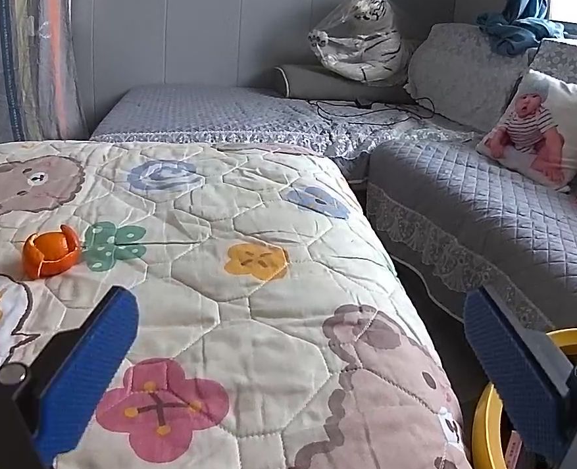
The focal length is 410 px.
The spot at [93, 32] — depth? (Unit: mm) About 1739 millimetres.
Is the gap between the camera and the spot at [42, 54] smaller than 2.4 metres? Yep
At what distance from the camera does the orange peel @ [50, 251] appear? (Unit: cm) About 35.3 centimetres from the camera.
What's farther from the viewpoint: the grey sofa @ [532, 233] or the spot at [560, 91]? I think the spot at [560, 91].
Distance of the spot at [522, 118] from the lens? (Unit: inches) It's roughly 44.9 inches from the lens.
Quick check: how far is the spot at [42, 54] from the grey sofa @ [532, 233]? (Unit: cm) 176.4 centimetres
